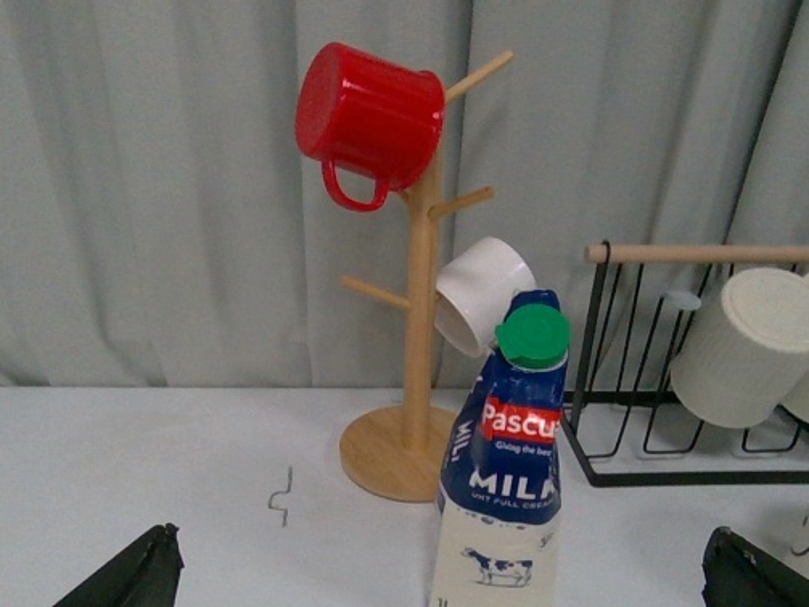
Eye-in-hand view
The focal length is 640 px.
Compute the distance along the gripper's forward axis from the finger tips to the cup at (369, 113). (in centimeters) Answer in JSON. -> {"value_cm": 32}
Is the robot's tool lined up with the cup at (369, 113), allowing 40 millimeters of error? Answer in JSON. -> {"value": true}
